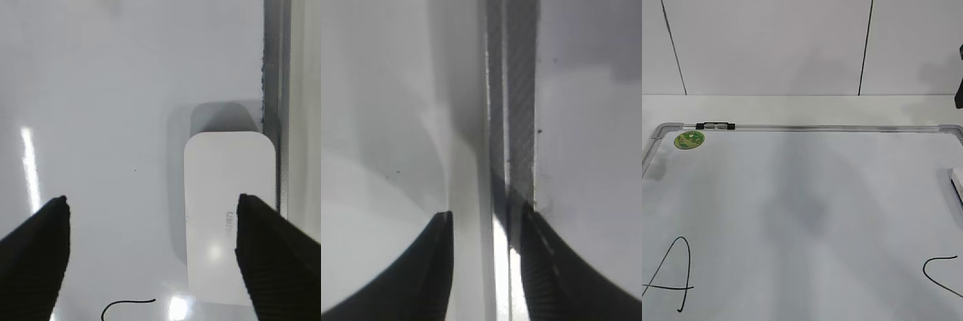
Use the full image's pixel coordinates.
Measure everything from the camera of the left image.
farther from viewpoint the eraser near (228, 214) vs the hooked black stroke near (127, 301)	The hooked black stroke
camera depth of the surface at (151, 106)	10.2 in
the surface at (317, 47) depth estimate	9.2 in
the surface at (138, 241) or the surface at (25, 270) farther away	The surface at (138, 241)
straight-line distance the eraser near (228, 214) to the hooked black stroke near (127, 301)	5.3 in
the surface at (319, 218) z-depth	10.4 in
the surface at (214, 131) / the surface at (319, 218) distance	4.2 in
